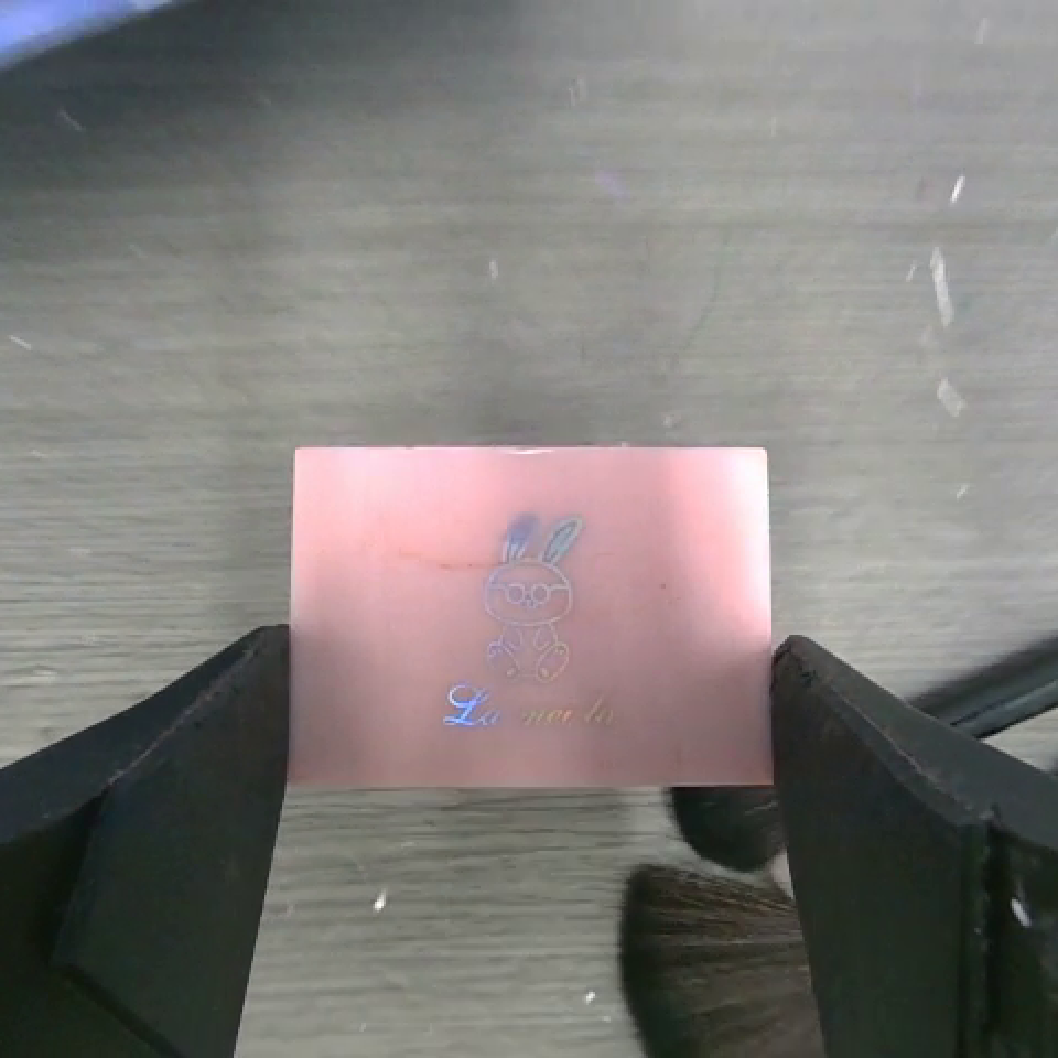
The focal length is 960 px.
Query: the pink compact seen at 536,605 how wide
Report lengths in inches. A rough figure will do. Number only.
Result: 2
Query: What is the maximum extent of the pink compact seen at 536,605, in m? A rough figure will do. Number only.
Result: 0.07
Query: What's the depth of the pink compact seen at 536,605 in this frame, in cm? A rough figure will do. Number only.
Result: 14
